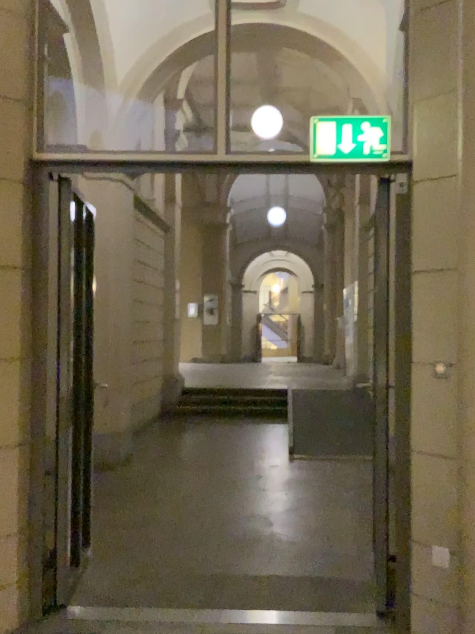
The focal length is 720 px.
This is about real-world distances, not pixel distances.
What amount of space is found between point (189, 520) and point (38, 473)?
1665 mm

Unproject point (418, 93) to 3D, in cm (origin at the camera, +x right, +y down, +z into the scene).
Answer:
(85, -104, 332)

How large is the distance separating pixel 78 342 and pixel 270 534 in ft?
5.74

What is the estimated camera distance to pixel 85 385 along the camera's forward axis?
399cm

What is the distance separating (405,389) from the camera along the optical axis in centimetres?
344

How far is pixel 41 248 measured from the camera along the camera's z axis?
11.5 feet

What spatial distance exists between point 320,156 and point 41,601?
2.44 meters

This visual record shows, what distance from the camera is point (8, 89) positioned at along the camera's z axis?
127 inches

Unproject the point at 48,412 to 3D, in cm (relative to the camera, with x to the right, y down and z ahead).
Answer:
(-92, 47, 355)

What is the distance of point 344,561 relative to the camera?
4075 millimetres

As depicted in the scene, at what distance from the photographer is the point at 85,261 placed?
3.97 metres

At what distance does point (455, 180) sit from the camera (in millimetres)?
2759

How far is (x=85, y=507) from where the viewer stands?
159 inches

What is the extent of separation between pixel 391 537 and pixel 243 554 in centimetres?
105

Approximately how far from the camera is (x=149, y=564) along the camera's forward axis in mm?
3993

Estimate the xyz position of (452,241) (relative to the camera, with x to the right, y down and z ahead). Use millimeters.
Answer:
(891, -313, 2941)

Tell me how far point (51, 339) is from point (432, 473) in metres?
1.92
